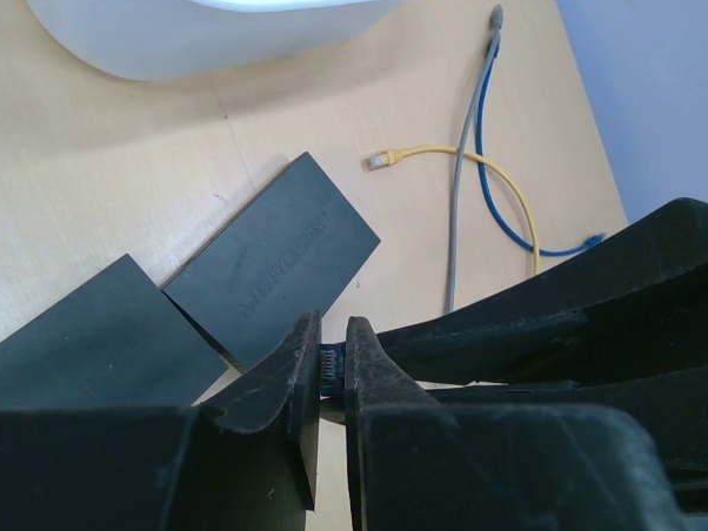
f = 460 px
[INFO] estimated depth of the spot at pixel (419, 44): 50 centimetres.
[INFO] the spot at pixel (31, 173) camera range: 28 centimetres.
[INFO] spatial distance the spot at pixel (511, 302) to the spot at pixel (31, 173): 29 centimetres.
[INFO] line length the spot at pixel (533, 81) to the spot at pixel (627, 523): 69 centimetres.
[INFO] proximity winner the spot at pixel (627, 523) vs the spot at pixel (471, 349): The spot at pixel (627, 523).
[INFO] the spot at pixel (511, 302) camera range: 14 centimetres.
